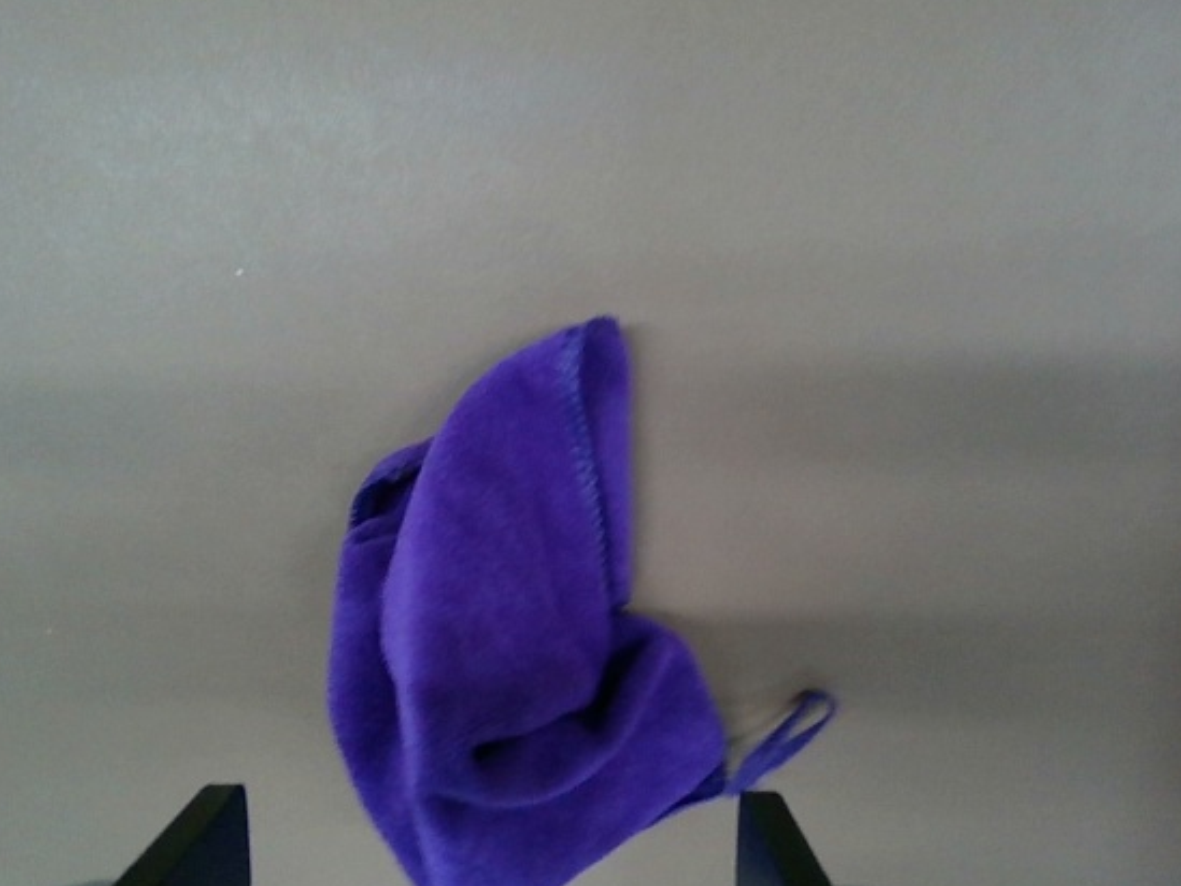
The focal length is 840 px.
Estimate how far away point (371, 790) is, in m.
0.246
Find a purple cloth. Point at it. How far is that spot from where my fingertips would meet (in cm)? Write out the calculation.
Where the fingertips would meet: pixel (501, 807), depth ≈ 16.4 cm
Purple cloth: pixel (523, 721), depth ≈ 21.7 cm
Forward = object depth - fingertip depth = 21.7 - 16.4 = 5.3 cm
Right of the fingertips ≈ 0.2 cm
Down from the fingertips ≈ -0.3 cm
Straight-line distance = √(forward² + right² + down²) = √(5.3² + 0.2² + (-0.3)²) = 5.3 cm
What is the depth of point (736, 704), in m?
0.283
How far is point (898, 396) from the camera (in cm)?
24.8
